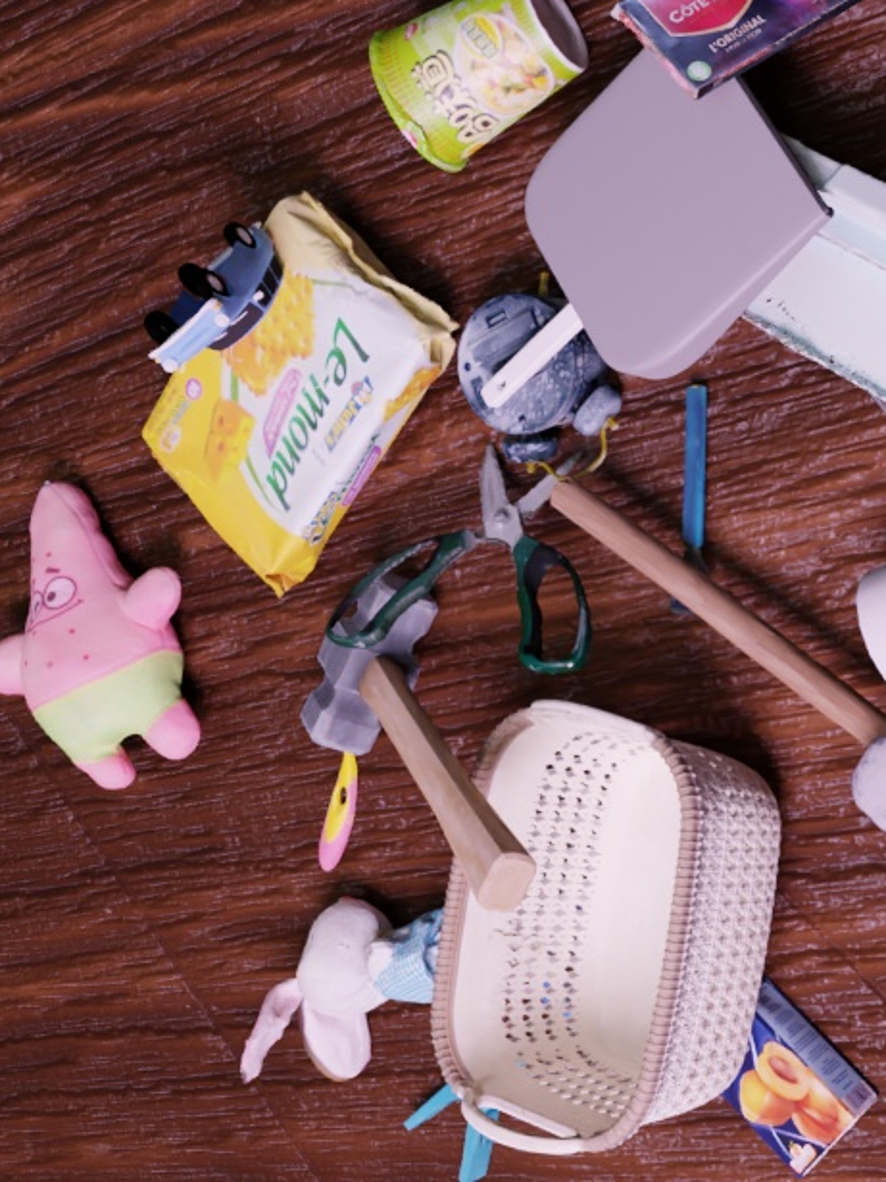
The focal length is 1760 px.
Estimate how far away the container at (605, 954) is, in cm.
104.4
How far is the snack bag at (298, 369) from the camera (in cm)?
120.0
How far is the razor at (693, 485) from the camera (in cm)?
108.9
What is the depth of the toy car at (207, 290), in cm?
110.0
